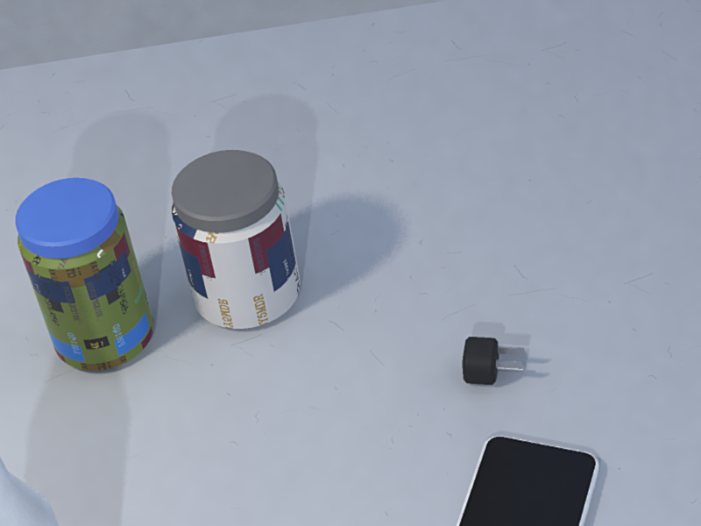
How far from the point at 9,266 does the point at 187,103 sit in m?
0.228

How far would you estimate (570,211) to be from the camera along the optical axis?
116.9cm

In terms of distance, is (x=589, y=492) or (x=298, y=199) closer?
(x=589, y=492)

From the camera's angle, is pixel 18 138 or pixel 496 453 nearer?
pixel 496 453

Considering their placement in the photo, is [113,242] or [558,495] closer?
[558,495]

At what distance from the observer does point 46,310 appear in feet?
3.494

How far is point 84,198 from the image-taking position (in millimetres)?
1040

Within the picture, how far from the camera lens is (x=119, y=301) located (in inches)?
41.71

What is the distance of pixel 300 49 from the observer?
135.5 cm

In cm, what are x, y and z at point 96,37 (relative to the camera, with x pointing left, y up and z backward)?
(50.2, 44.7, -300.4)

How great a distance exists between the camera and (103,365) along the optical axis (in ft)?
3.575

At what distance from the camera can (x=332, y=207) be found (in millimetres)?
1201

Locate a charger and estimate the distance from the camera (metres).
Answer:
(487,360), 1.034 metres

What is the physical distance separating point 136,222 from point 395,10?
0.337 metres

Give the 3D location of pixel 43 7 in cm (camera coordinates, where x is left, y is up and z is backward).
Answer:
(62.7, 52.2, -309.9)

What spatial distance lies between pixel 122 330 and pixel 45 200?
108 millimetres

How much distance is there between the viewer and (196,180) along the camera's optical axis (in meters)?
1.067

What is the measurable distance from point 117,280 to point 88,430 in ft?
0.353
